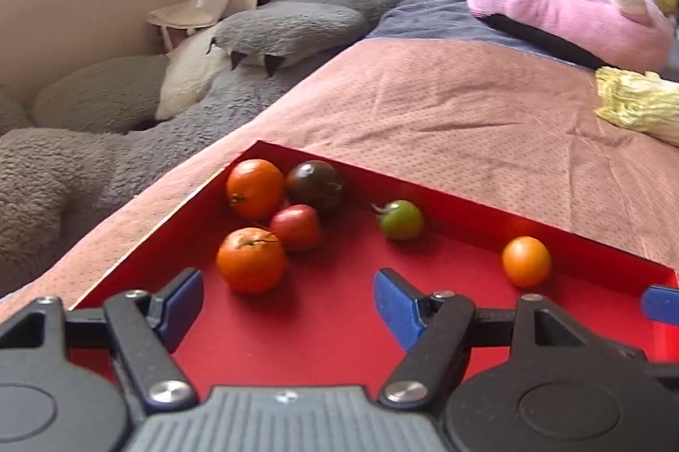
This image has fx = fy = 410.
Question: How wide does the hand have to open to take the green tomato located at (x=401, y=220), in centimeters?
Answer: 3.0

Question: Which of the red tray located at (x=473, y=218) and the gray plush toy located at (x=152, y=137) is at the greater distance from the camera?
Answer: gray plush toy

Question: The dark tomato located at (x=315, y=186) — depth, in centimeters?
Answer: 25.8

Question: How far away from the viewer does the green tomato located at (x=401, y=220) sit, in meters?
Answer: 0.248

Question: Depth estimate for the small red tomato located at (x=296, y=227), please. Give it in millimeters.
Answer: 241

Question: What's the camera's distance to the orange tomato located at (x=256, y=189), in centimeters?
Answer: 25.9

